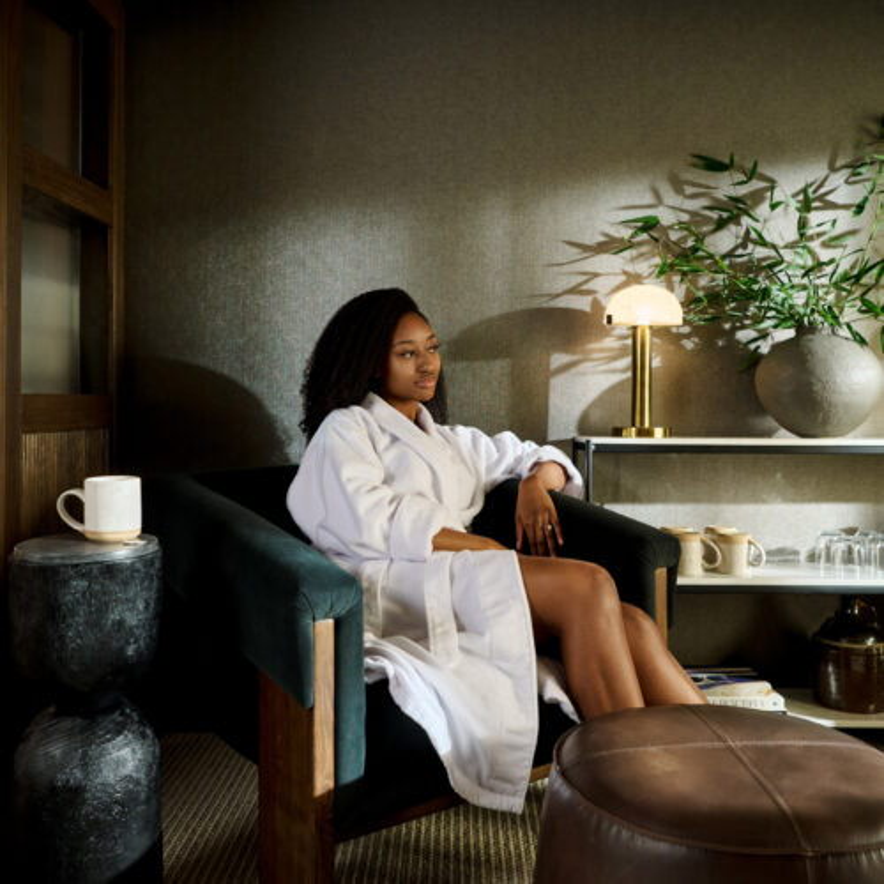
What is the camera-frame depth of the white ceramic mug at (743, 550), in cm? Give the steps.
Edge pixels: (719, 552), (765, 552)
Real size across the view ~ 13.8 cm
Apparent size = 765 - 719 = 46 px
Focal length ~ 810 px
Distance from the camera = focal length * real size / apparent size = 810 * 13.8 / 46 = 243.0 cm
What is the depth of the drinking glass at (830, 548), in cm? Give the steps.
Edge pixels: (836, 529), (836, 571)
Real size across the view ~ 13.2 cm
Apparent size = 571 - 529 = 42 px
Distance from the camera = focal length * real size / apparent size = 810 * 13.2 / 42 = 254.6 cm
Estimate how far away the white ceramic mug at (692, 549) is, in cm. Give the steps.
Edge pixels: (662, 530), (720, 564)
Real size across the view ~ 20.0 cm
Apparent size = sqrt((720 - 662)**2 + (564 - 530)**2) = 67 px
Distance from the camera = focal length * real size / apparent size = 810 * 20.0 / 67 = 241.8 cm
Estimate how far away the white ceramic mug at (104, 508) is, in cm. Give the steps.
Edge pixels: (56, 508), (142, 508)
Real size across the view ~ 16.0 cm
Apparent size = 142 - 56 = 86 px
Distance from the camera = focal length * real size / apparent size = 810 * 16.0 / 86 = 150.7 cm
